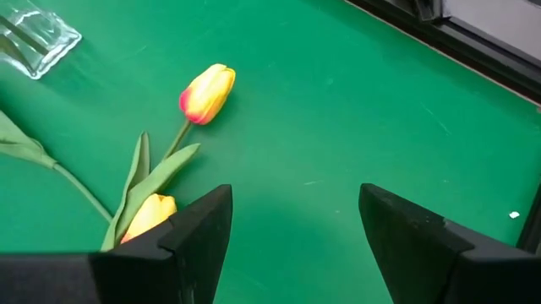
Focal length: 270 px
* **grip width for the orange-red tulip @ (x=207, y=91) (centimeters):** 3
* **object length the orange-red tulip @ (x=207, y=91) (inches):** 2
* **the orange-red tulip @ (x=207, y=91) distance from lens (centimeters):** 20
